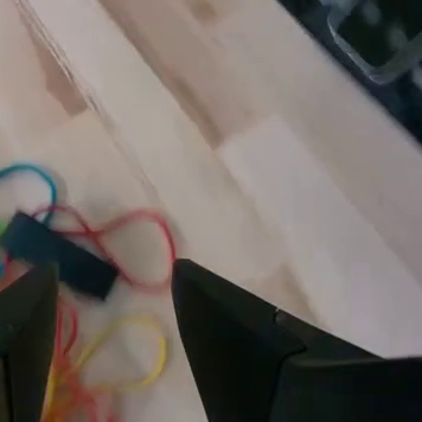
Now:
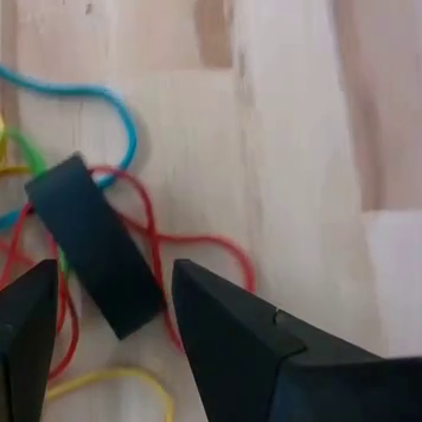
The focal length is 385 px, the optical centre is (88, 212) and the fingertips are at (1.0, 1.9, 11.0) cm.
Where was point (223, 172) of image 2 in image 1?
[116, 173]
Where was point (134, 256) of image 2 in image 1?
[85, 255]
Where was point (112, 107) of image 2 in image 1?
[28, 171]
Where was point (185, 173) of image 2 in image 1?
[93, 185]
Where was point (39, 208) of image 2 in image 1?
[14, 250]
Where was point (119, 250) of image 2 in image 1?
[73, 255]
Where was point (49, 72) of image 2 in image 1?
out of view
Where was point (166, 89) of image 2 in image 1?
[56, 142]
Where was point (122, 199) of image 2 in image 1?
[61, 222]
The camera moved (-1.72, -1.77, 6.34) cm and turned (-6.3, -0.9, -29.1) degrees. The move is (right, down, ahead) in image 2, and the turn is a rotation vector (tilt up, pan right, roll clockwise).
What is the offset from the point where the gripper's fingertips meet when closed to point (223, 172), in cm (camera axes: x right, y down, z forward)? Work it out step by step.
Match in image 1: (116, 173)
Lens distortion: small
With the camera's turn undone = (116, 173) rotated by (6.3, 0.9, 29.1) degrees = (149, 152)
Parallax in x = 149 - 223 = -74 px
Pixels from centre = 149 - 88 = 61 px
Depth = (focal length · move right - pixels from centre · move ahead) / parallax = (385 · (-1.72) - 61 · 6.34) / (-74) = (-662.2 - 386.74) / (-74) = -1048.94 / (-74) = 14.2 cm
Right of the camera = (x - centre x) · depth / focal length = (223 - 88) · 14.2 / 385 = 5.0 cm
Down from the camera = (y - centre y) · depth / focal length = (172 - 212) · 14.2 / 385 = -1.5 cm
Offset = (right, down, depth) - fingertips = (5.0, -1.5, 14.2) - (1.0, 1.9, 11.0) = (4.0, -3.4, 3.2) cm
Would closing now pinch that exact spot? no
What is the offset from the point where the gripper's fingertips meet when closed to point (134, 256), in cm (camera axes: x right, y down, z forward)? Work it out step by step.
Match in image 1: (85, 255)
Lens distortion: small
With the camera's turn undone = (85, 255) rotated by (6.3, 0.9, 29.1) degrees = (81, 209)
Parallax in x = 81 - 134 = -53 px
Pixels from centre = 81 - 88 = -7 px
Depth = (focal length · move right - pixels from centre · move ahead) / parallax = (385 · (-1.72) - (-7) · 6.34) / (-53) = (-662.2 - (-44.38)) / (-53) = -617.82 / (-53) = 11.7 cm
Right of the camera = (x - centre x) · depth / focal length = (134 - 88) · 11.7 / 385 = 1.4 cm
Down from the camera = (y - centre y) · depth / focal length = (256 - 212) · 11.7 / 385 = 1.3 cm
Offset = (right, down, depth) - fingertips = (1.4, 1.3, 11.7) - (1.0, 1.9, 11.0) = (0.4, -0.6, 0.7) cm
Would closing now pinch that exact spot? maybe
